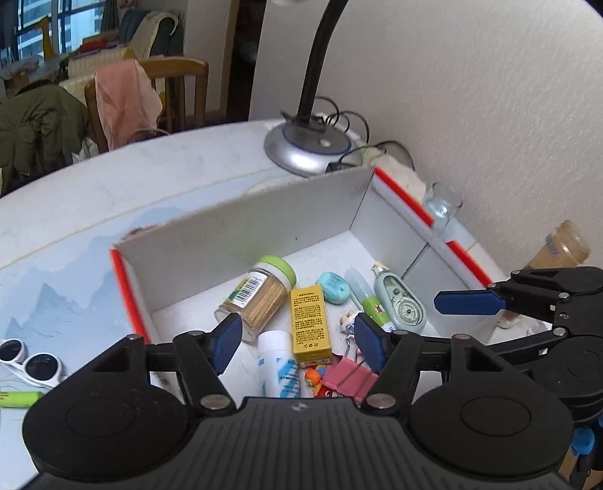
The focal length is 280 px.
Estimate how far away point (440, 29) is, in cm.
36.9
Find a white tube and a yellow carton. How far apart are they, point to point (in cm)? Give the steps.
White tube: at (279, 371), depth ≈ 21.5 cm
Yellow carton: at (311, 326), depth ≈ 24.0 cm
Gap across the image ≈ 4.2 cm
Depth gap = 24.0 - 21.5 = 2.5 cm
Straight-line distance = √(gap across the image² + depth gap²) = √(4.2² + 2.5²) = 4.9 cm
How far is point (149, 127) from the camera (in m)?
0.859
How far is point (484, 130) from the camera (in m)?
0.407
